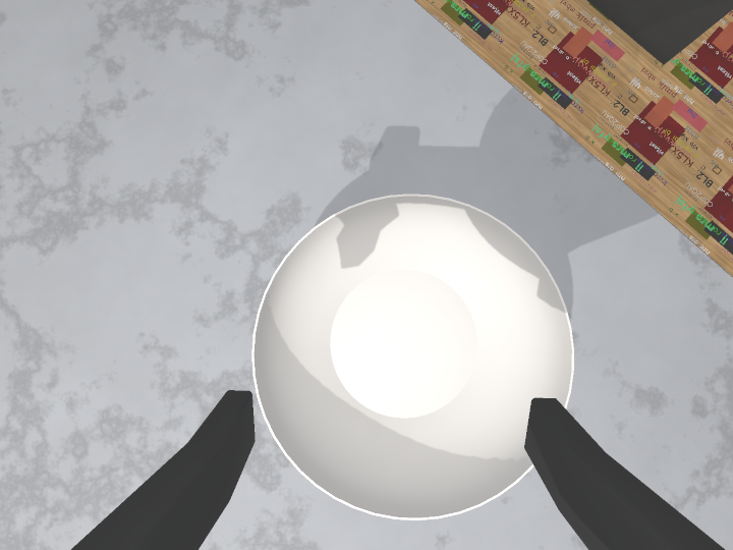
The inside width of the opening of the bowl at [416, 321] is 17.8 centimetres.
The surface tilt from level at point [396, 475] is 54 degrees.
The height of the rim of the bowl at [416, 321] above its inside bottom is 5.4 centimetres.
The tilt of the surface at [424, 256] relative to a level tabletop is 35 degrees.
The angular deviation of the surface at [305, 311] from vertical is 49 degrees.
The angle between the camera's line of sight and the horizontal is 86 degrees.
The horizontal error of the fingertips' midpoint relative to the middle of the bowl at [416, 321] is 2.4 centimetres.
